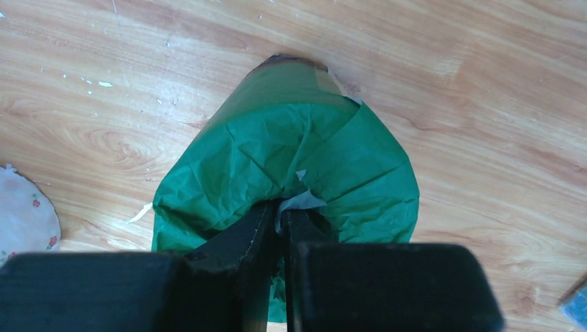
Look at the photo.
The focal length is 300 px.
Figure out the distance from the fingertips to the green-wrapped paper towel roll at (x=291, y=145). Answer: Something like 49 mm.
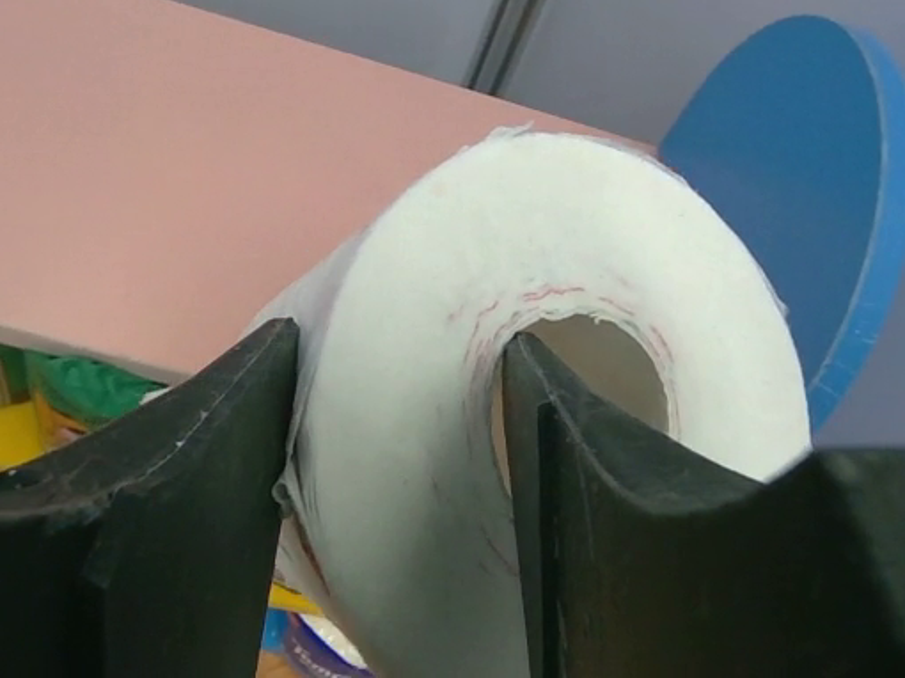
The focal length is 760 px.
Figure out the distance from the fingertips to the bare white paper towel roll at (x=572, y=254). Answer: Something like 37 mm.
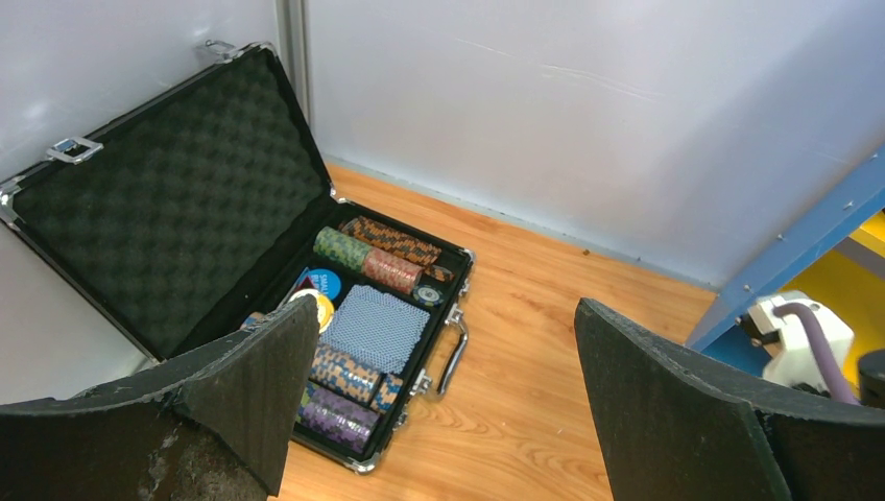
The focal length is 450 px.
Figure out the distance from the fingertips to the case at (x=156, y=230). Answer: Something like 374 mm.
